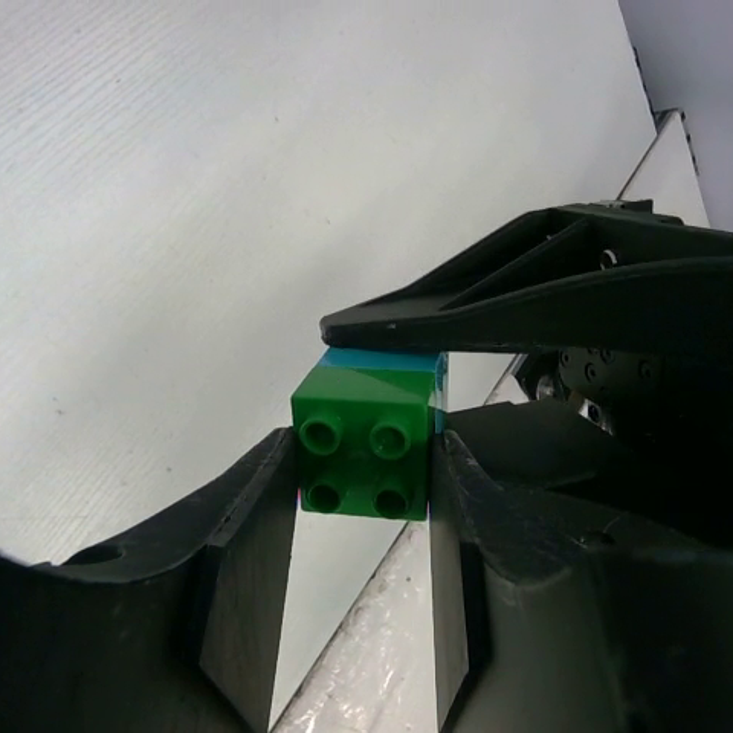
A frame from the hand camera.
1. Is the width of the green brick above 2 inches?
no
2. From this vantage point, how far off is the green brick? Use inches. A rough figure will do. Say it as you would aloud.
five inches
